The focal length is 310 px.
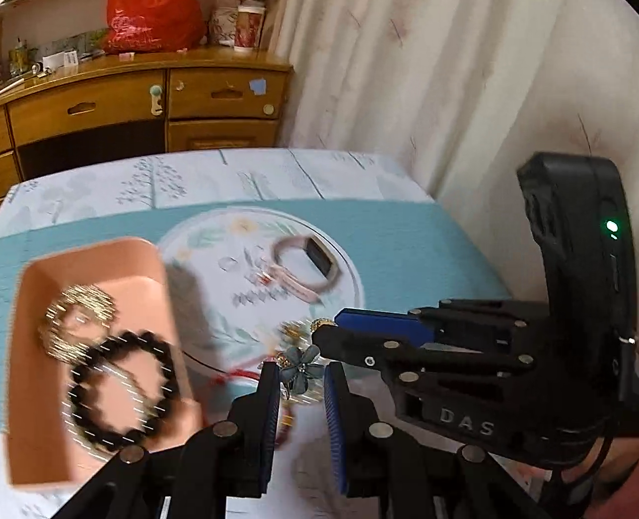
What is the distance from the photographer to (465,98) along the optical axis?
402mm

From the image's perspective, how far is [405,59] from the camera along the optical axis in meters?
0.48

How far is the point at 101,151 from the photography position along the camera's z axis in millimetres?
682

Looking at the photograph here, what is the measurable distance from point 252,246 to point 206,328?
0.10 meters

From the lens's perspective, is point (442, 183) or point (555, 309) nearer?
point (555, 309)

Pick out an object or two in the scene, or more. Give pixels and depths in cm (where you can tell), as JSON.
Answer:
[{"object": "red bag", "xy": [152, 8]}, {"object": "wooden dresser", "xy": [100, 112], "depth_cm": 60.2}, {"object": "pink-strapped watch", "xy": [304, 269], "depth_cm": 29.6}, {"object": "red cord", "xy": [237, 373]}, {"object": "white curtain", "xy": [448, 83], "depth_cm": 41.1}, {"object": "black bead bracelet", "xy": [122, 391]}]

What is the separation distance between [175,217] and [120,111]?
0.62m

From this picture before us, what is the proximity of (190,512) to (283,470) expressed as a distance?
0.15m

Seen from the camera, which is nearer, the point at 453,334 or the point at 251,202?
the point at 453,334

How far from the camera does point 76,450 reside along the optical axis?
0.406 ft

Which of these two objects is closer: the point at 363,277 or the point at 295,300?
the point at 295,300

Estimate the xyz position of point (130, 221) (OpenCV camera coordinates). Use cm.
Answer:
(-20.0, -4.6, 28.0)

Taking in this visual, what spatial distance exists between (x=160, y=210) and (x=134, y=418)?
0.22 m

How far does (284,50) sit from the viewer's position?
81.0cm

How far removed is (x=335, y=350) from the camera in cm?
14.9

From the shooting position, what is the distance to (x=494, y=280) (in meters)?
0.38

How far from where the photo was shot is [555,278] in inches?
4.06

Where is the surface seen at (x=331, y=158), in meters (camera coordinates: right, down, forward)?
(0.022, -0.167, 0.487)
